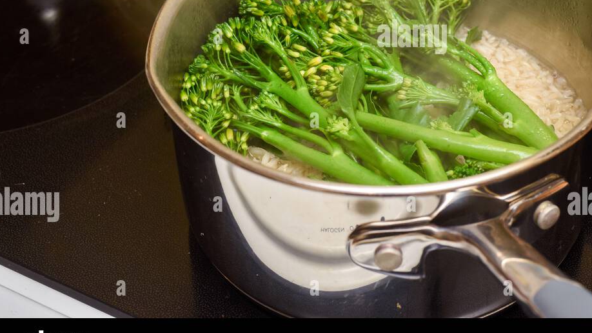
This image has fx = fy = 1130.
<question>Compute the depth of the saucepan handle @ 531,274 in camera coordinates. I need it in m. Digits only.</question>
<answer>0.365</answer>
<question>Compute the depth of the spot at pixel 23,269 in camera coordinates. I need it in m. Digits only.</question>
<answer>0.463</answer>
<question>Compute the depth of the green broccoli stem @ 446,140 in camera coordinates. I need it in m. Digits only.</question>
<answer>0.454</answer>
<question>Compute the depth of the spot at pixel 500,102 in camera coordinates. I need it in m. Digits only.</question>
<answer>0.483</answer>
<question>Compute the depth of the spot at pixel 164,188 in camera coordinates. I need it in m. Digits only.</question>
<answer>0.500</answer>
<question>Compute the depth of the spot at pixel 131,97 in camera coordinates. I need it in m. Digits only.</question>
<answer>0.545</answer>
